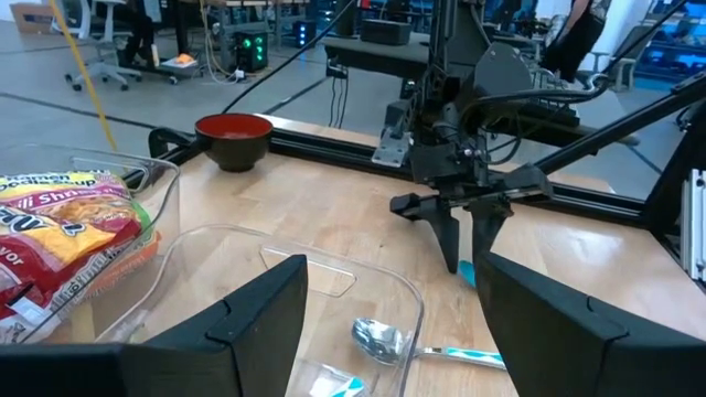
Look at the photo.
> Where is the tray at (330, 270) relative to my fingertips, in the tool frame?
left: 3.9 cm; down: 14.7 cm; forward: 24.2 cm
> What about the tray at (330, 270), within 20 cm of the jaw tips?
no
